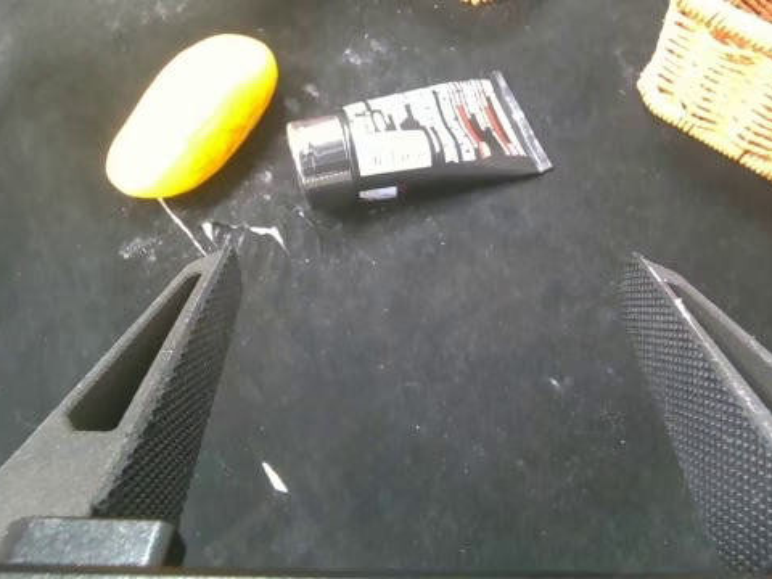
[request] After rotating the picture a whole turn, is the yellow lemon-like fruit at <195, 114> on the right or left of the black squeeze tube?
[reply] left
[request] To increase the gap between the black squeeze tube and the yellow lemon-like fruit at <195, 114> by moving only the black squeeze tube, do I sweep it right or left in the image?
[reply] right
